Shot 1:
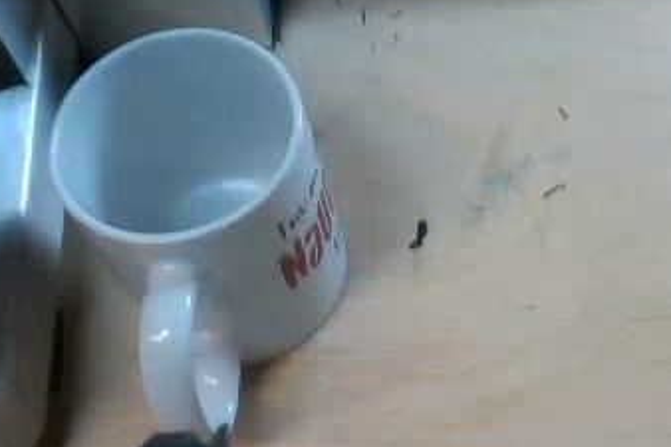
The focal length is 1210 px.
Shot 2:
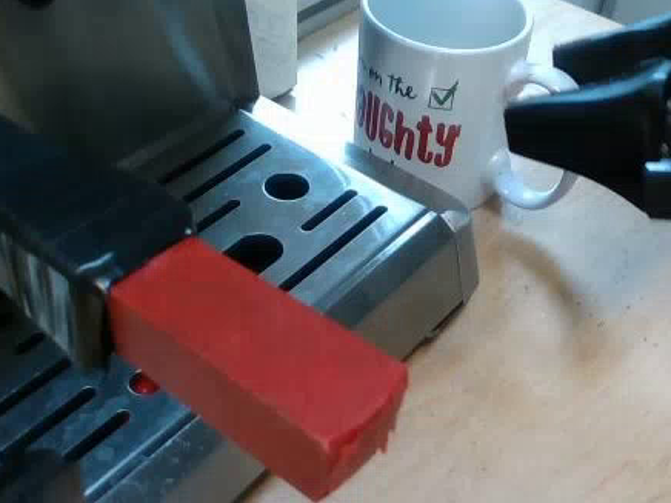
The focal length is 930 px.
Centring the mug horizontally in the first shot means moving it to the right.
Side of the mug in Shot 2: right.
